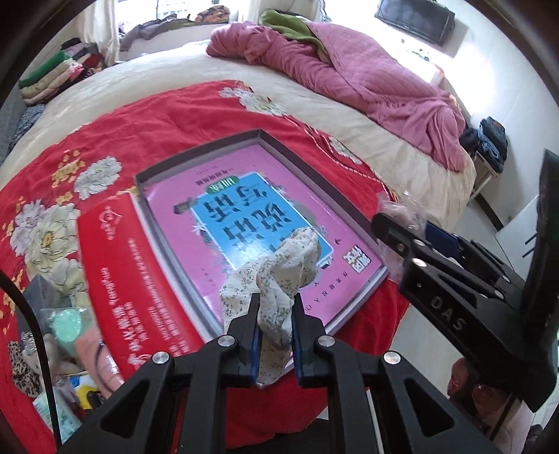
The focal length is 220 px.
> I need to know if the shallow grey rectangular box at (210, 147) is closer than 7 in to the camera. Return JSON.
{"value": false}
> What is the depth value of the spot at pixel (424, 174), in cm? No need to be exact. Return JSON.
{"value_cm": 42}
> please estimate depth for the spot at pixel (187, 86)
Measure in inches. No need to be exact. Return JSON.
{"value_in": 18}
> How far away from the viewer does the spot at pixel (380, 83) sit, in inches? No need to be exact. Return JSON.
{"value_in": 20}
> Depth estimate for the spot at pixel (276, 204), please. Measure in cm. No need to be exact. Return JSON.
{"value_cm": 29}
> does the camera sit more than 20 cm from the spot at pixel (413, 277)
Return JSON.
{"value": false}
